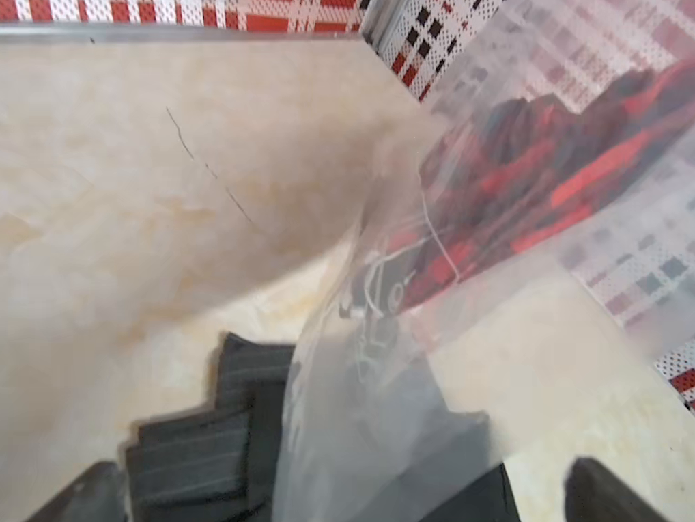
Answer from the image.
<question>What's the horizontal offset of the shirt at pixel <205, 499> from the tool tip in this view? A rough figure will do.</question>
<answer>0.08 m left.</answer>
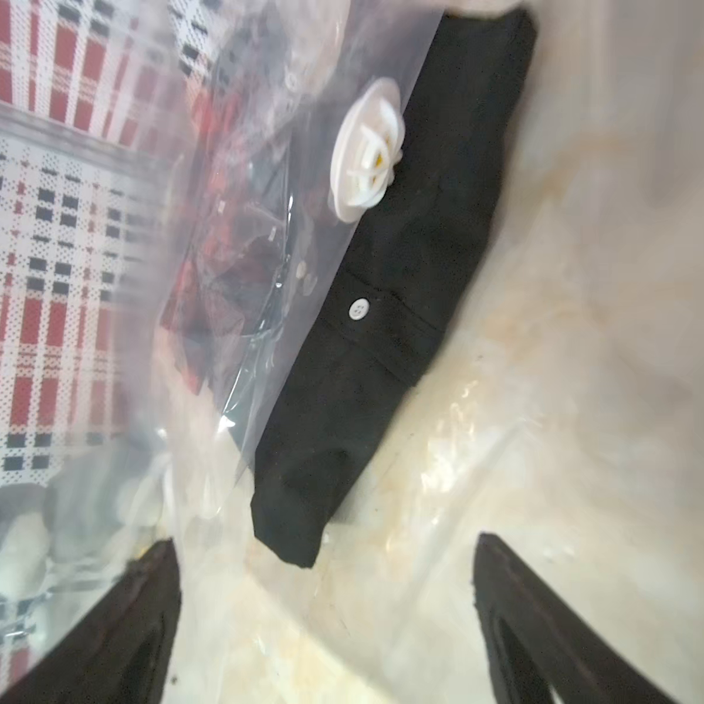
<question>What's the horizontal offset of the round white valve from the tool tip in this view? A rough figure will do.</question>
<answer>0.02 m right.</answer>
